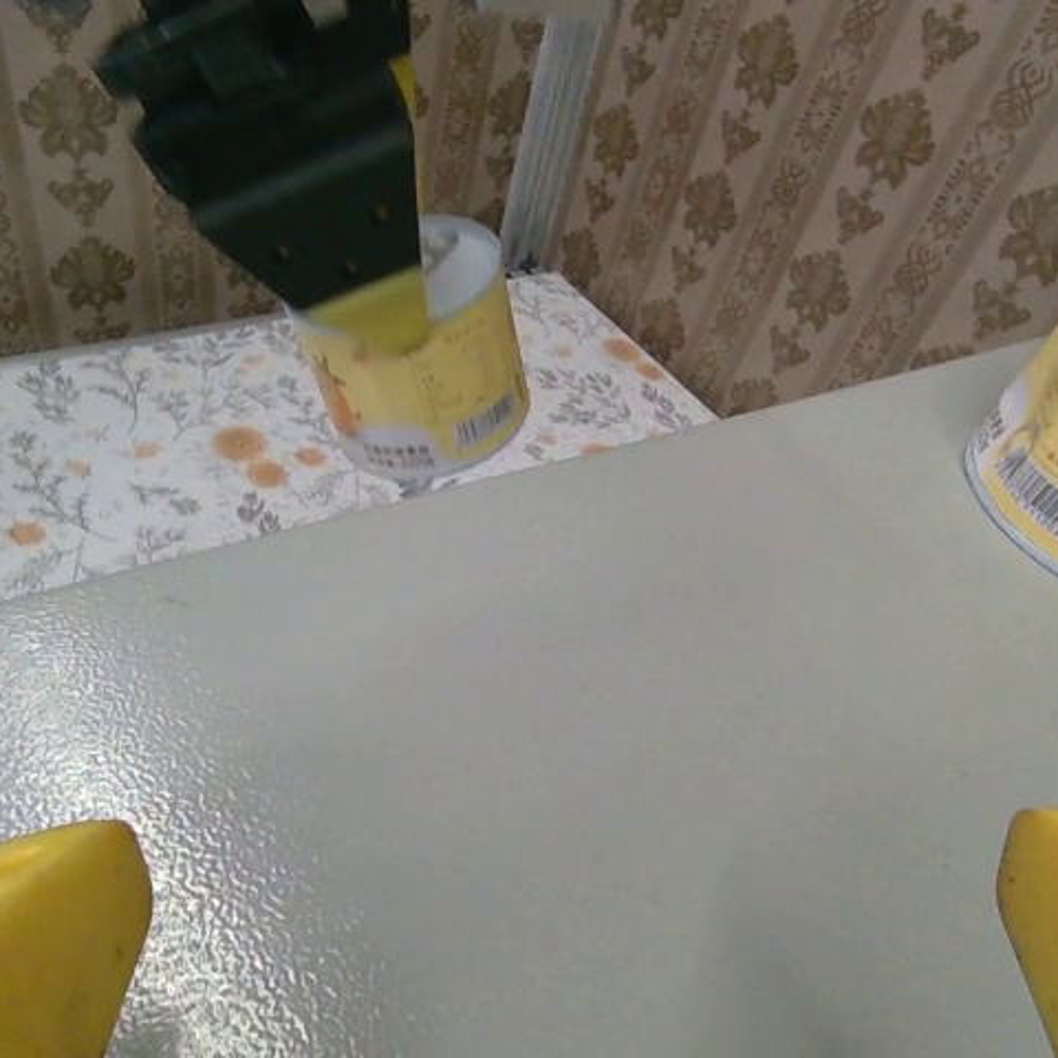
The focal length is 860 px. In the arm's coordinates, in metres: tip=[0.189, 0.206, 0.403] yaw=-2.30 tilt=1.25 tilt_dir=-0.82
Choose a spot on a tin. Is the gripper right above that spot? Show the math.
Tin: at (422, 413)
Where the gripper would land: (502, 984)
Gap right in the image ≈ -0.025 m
Gap up in the image ≈ 0.184 m
Image right, in the arm's axes = (cos(yaw), sin(yaw)) = (cos(-2.30), sin(-2.30)) = (-0.666, -0.746)
Image up, in the arm's axes = (-sin(yaw), cos(yaw)) = (0.746, -0.666)
Move = gap right × image right + gap up × image up = -0.025 × (-0.666, -0.746) + 0.184 × (0.746, -0.666) = (0.154, -0.104) m
Goal = tip + move = (0.189, 0.206) + (0.154, -0.104) = (0.343, 0.102) m
Length of the move = √(0.154² + (-0.104)²) = 0.186 m
Lined up (within 0.02 m)? 0.186 ≥ 0.02, so no
